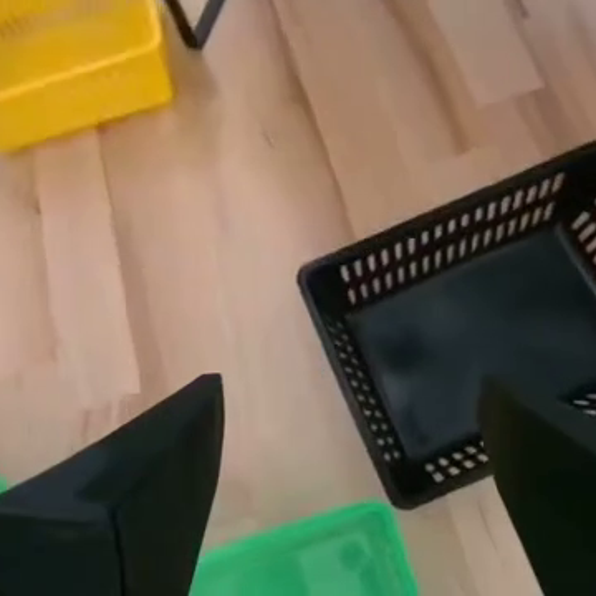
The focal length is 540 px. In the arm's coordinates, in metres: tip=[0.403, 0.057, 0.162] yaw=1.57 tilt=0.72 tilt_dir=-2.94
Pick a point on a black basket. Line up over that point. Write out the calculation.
Black basket: at (537, 288)
Going straight down, the gripper lands at: (379, 442)
Offset right in the picture ~ 0.083 m
Offset up in the picture ~ 0.082 m
Picture right, in the arm's axes = (cos(yaw), sin(yaw)) = (cos(1.57), sin(1.57)) = (0.001, 1.000)
Picture up, in the arm's axes = (-sin(yaw), cos(yaw)) = (-1.000, 0.001)
Move = offset right * picture right + offset up * picture up = 0.083 * (0.001, 1.000) + 0.082 * (-1.000, 0.001) = (-0.082, 0.083) m
Goal = tip + move = (0.403, 0.057) + (-0.082, 0.083) = (0.321, 0.140) m
Distance to move = sqrt((-0.082)**2 + 0.083**2) = 0.117 m
Already lined up (within 0.02 m)? 0.117 >= 0.02, so no
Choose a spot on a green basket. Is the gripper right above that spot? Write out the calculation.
Green basket: at (335, 553)
Going straight down, the gripper lands at: (379, 442)
Offset right in the picture ~ -0.025 m
Offset up in the picture ~ -0.047 m
Picture right, in the arm's axes = (cos(yaw), sin(yaw)) = (cos(1.57), sin(1.57)) = (0.001, 1.000)
Picture up, in the arm's axes = (-sin(yaw), cos(yaw)) = (-1.000, 0.001)
Move = offset right * picture right + offset up * picture up = -0.025 * (0.001, 1.000) + (-0.047) * (-1.000, 0.001) = (0.047, -0.025) m
Goal = tip + move = (0.403, 0.057) + (0.047, -0.025) = (0.450, 0.032) m
Distance to move = sqrt(0.047**2 + (-0.025)**2) = 0.053 m
Lined up (within 0.02 m)? 0.053 >= 0.02, so no
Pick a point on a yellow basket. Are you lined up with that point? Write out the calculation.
Yellow basket: at (85, 80)
Going straight down, the gripper lands at: (379, 442)
Offset right in the picture ~ -0.160 m
Offset up in the picture ~ 0.203 m
Picture right, in the arm's axes = (cos(yaw), sin(yaw)) = (cos(1.57), sin(1.57)) = (0.001, 1.000)
Picture up, in the arm's axes = (-sin(yaw), cos(yaw)) = (-1.000, 0.001)
Move = offset right * picture right + offset up * picture up = -0.160 * (0.001, 1.000) + 0.203 * (-1.000, 0.001) = (-0.203, -0.160) m
Goal = tip + move = (0.403, 0.057) + (-0.203, -0.160) = (0.200, -0.103) m
Distance to move = sqrt((-0.203)**2 + (-0.160)**2) = 0.258 m
Lined up (within 0.02 m)? 0.258 >= 0.02, so no
